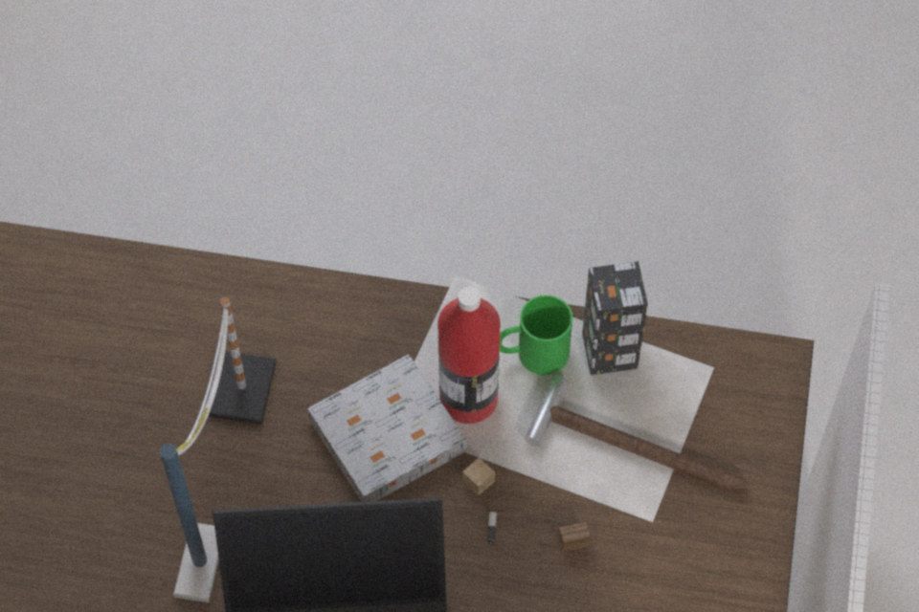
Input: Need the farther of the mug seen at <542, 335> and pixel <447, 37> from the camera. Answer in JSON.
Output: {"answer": "pixel <447, 37>"}
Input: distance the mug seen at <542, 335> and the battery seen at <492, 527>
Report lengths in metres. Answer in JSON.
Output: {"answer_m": 0.3}
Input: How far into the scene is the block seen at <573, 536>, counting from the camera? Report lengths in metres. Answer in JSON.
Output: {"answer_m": 3.0}
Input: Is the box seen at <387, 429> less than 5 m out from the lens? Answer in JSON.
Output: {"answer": true}
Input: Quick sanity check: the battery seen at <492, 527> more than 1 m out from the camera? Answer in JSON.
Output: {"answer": true}
